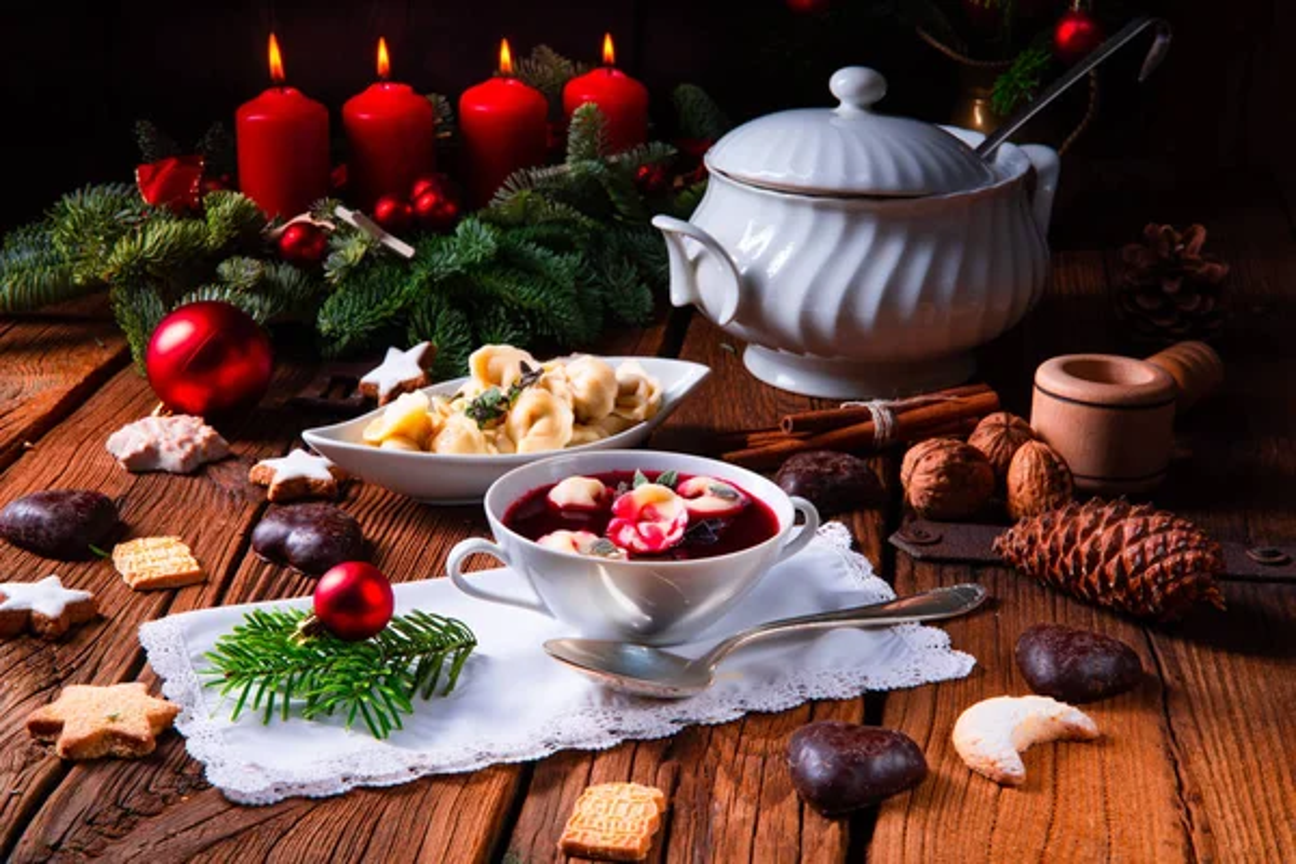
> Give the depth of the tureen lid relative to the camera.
About 4.8 ft from the camera.
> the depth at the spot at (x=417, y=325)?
The spot at (x=417, y=325) sits about 5.1 ft away.
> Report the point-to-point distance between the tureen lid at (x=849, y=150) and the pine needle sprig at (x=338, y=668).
Looks like 1.6 ft.
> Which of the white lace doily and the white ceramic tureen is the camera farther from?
Looks like the white ceramic tureen.
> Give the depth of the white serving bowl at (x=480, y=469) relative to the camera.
Depth: 4.3 ft.
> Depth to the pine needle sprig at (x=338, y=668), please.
That's 3.7 ft.
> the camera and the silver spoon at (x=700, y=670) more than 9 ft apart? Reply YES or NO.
NO.
